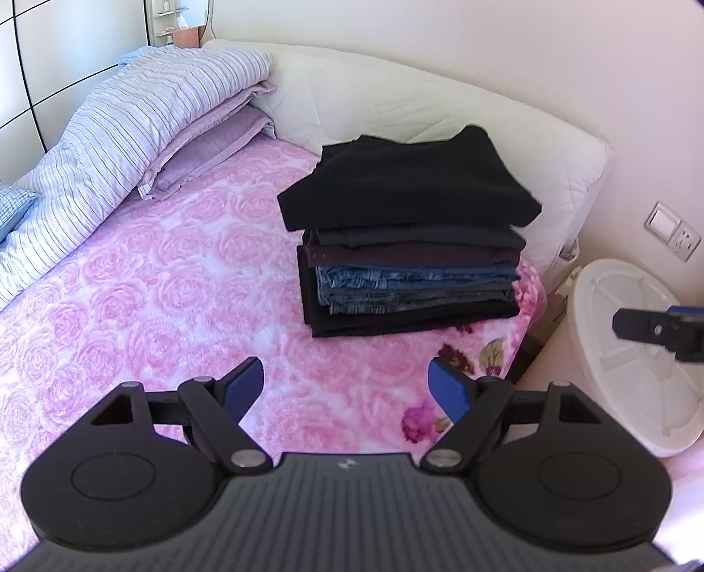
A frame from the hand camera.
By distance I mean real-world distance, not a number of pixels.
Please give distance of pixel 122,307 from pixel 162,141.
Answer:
40.4 centimeters
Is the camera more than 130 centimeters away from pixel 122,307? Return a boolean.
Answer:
false
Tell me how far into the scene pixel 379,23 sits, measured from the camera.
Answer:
76.2 centimeters
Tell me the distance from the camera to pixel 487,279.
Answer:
48.2 centimeters
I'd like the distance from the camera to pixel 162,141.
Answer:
65.4 centimeters
